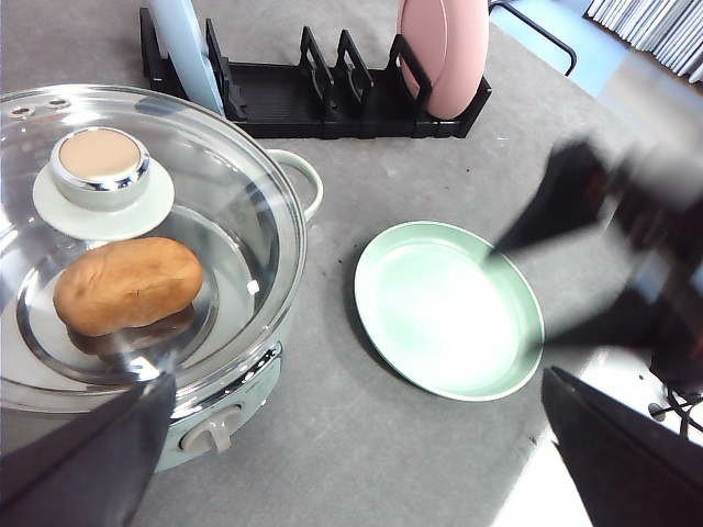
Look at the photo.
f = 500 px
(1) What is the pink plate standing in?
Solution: A black rack
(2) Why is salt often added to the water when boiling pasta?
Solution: To season the pasta
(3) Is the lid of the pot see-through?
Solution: Yes, the lid is see-through.
(4) What's the range from the camera to the potato near [126, 284] in mm? Just the number.
Solution: 326
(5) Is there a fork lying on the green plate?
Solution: No, there is no fork on the green plate.
(6) Tell me how far it is between the pink plate near [445, 48] and the lid knob near [101, 170]. Give it in mm. Just the number.
Solution: 420
